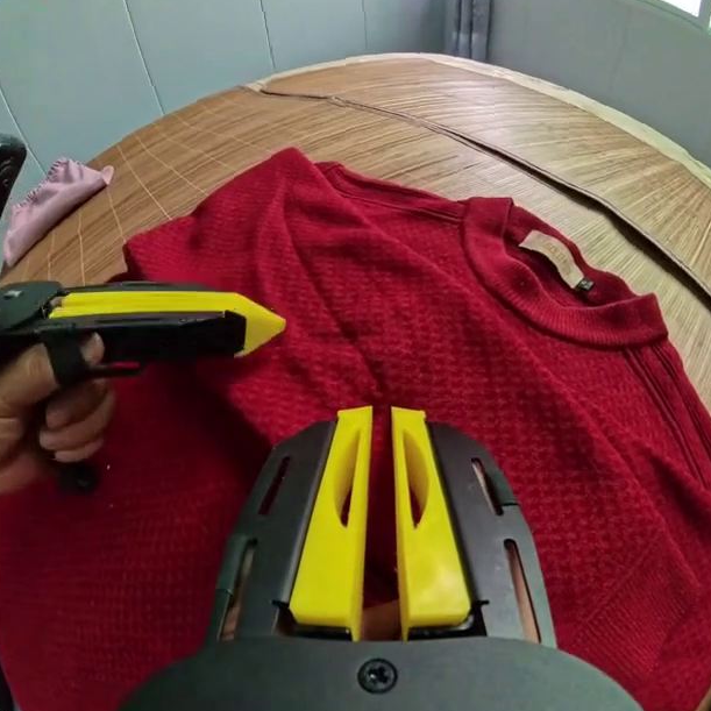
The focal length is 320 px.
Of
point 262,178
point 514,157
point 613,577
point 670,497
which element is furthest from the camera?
point 514,157

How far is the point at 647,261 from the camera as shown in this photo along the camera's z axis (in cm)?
27.2

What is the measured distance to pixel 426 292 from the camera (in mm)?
218

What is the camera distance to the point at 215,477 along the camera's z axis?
17.3 cm

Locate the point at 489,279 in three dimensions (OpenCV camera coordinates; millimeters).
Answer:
(102, -62, 239)

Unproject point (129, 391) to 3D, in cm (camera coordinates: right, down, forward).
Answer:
(-16.6, 1.8, 20.8)

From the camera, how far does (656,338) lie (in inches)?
7.78

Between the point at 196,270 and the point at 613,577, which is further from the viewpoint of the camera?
the point at 196,270

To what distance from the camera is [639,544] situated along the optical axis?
11.3 centimetres

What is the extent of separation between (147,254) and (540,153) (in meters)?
0.521

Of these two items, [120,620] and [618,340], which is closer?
[120,620]

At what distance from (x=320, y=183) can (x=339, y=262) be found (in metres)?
0.121

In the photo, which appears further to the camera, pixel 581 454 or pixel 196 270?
pixel 196 270

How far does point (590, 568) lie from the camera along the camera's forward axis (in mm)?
114

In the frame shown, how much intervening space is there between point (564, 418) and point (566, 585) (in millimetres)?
94

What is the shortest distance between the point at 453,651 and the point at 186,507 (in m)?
0.177

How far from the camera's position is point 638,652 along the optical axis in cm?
7.8

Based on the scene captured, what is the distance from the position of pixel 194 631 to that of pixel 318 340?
18.8 cm

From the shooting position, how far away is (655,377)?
185mm

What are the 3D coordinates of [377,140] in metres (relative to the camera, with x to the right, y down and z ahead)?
(0.025, -0.312, 0.424)

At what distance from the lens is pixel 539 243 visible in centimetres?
26.1

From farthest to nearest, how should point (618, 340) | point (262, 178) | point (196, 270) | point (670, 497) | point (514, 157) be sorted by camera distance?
point (514, 157), point (262, 178), point (196, 270), point (618, 340), point (670, 497)

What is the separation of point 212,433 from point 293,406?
0.194 ft
